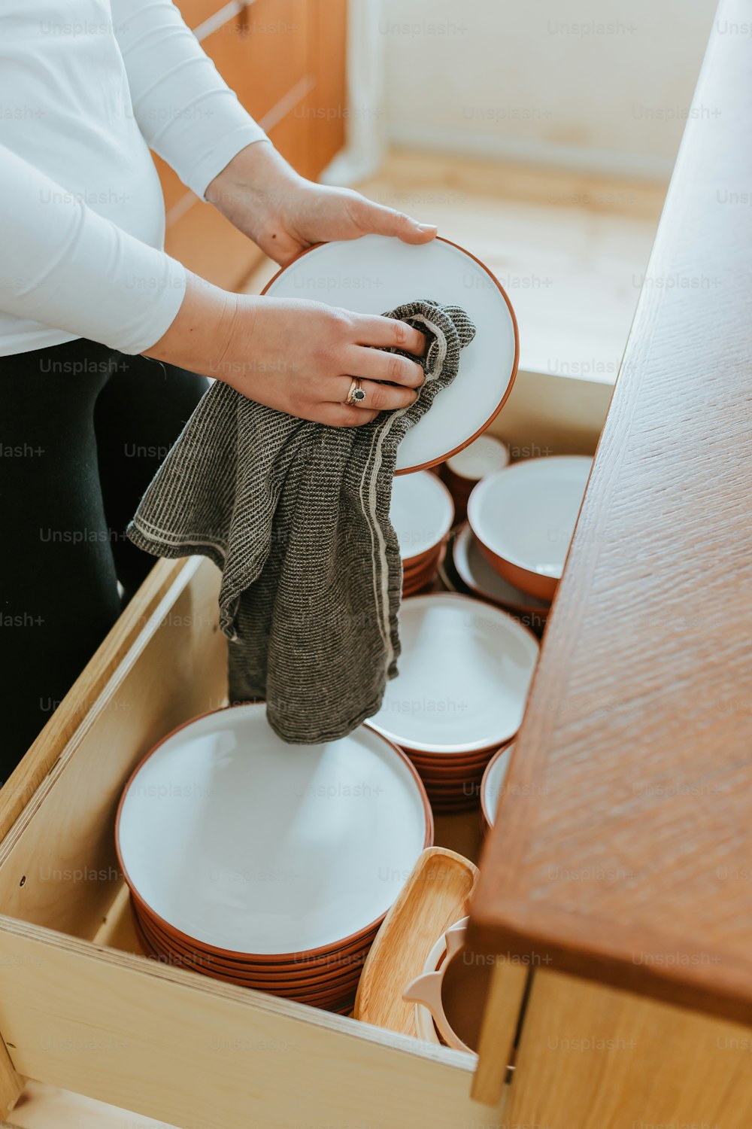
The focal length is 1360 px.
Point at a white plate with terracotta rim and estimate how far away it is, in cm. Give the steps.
Location: (268, 835)
Opposite edges: (115, 835), (431, 833)
Size in pixels = sqrt((431 - 115)^2 + (835 - 833)^2) = 316 px
Real size ≈ 26.6 cm
Distance from the camera = focal length * real size / size in pixels = 1360 * 26.6 / 316 = 114.5 cm
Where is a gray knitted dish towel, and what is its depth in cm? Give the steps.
Location: (300, 541)
Opposite edges: (280, 734), (391, 311)
Size in pixels = sqrt((391 - 280)^2 + (734 - 311)^2) = 437 px
Real size ≈ 34.3 cm
Distance from the camera = focal length * real size / size in pixels = 1360 * 34.3 / 437 = 106.7 cm
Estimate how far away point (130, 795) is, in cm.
115.4
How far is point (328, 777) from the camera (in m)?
1.20
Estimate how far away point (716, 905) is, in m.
0.67
